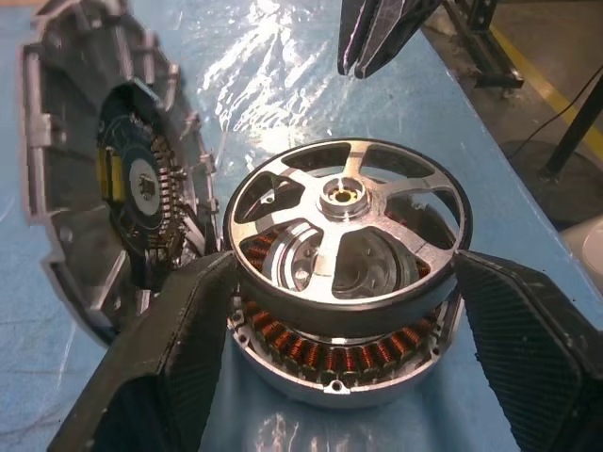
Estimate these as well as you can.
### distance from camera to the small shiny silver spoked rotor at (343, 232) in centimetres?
Approximately 11.7 cm.

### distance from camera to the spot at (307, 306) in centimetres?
Approximately 10.3 cm.

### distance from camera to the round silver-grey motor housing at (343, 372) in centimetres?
Approximately 11.5 cm.

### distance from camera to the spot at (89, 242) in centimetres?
Approximately 7.3 cm.

